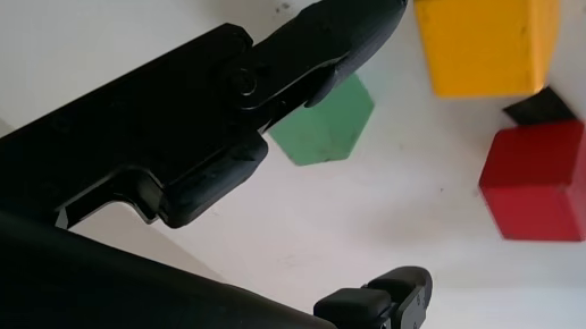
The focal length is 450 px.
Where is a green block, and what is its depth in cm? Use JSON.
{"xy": [321, 133], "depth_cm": 26.1}
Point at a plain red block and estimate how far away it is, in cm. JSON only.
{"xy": [541, 178], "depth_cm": 22.3}
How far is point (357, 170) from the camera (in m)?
0.351
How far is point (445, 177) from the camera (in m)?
0.316
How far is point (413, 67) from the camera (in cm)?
25.5
